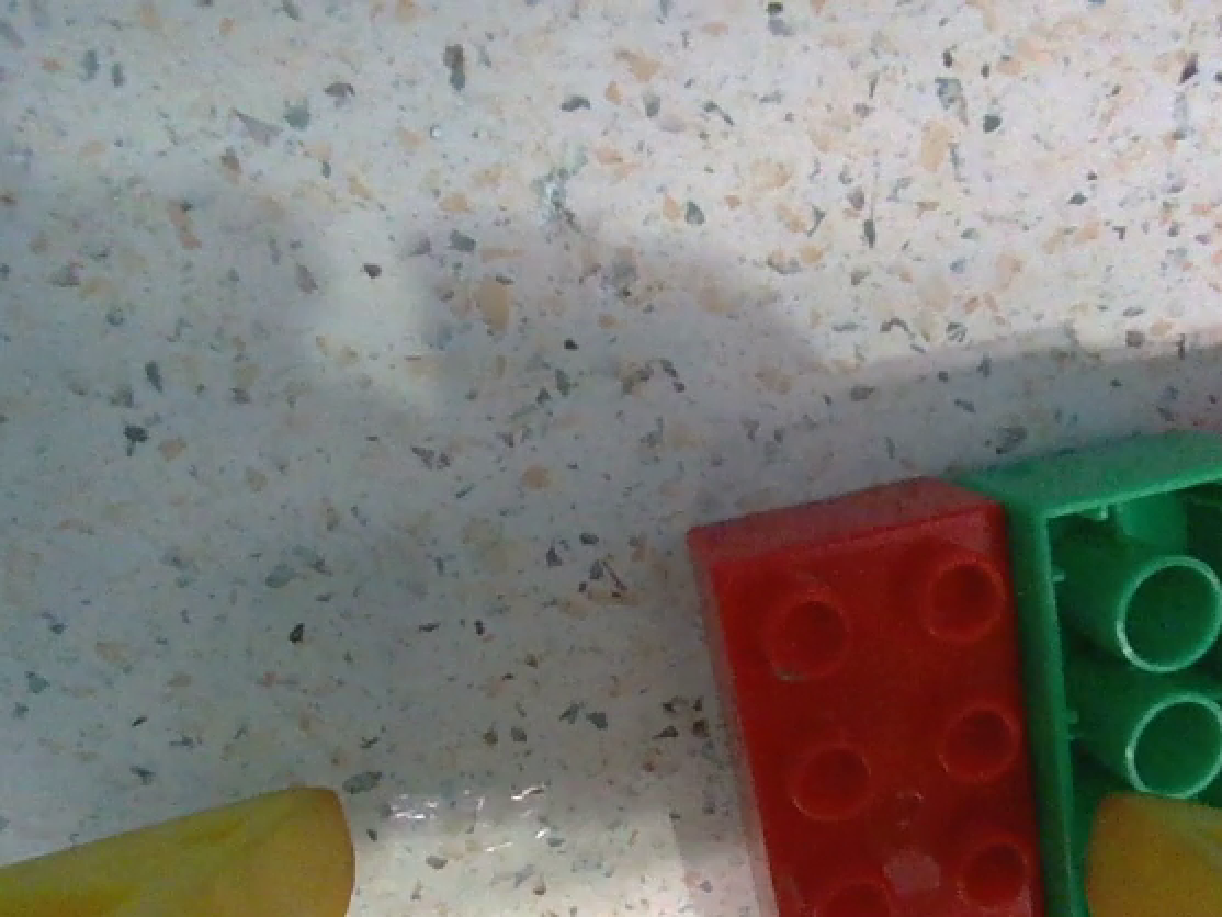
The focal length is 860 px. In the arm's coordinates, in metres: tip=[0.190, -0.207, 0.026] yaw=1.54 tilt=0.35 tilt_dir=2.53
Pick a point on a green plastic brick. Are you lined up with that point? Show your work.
Green plastic brick: pixel (1152, 661)
Spot straight below the gripper: (688, 769)
Error right in the picture ≈ 0.047 m
Error up in the picture ≈ 0.019 m
Picture right, in the arm's axes = (cos(yaw), sin(yaw)) = (cos(1.54), sin(1.54)) = (0.031, 1.000)
Picture up, in the arm's axes = (-sin(yaw), cos(yaw)) = (-1.000, 0.031)
Move = error right · picture right + error up · picture up = 0.047 · (0.031, 1.000) + 0.019 · (-1.000, 0.031) = (-0.018, 0.048) m
Target = tip + move = (0.190, -0.207) + (-0.018, 0.048) = (0.172, -0.159) m
Distance to move = √((-0.018)² + 0.048²) = 0.051 m
Lined up (within 0.02 m)? 0.051 ≥ 0.02, so no
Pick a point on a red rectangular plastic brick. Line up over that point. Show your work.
Red rectangular plastic brick: pixel (887, 755)
Spot straight below the gripper: (688, 769)
Error right in the picture ≈ 0.019 m
Error up in the picture ≈ 0.010 m
Picture right, in the arm's axes = (cos(yaw), sin(yaw)) = (cos(1.54), sin(1.54)) = (0.031, 1.000)
Picture up, in the arm's axes = (-sin(yaw), cos(yaw)) = (-1.000, 0.031)
Move = error right · picture right + error up · picture up = 0.019 · (0.031, 1.000) + 0.010 · (-1.000, 0.031) = (-0.009, 0.019) m
Target = tip + move = (0.190, -0.207) + (-0.009, 0.019) = (0.181, -0.188) m
Distance to move = √((-0.009)² + 0.019²) = 0.021 m
Lined up already (within 0.02 m)? 0.021 ≥ 0.02, so no
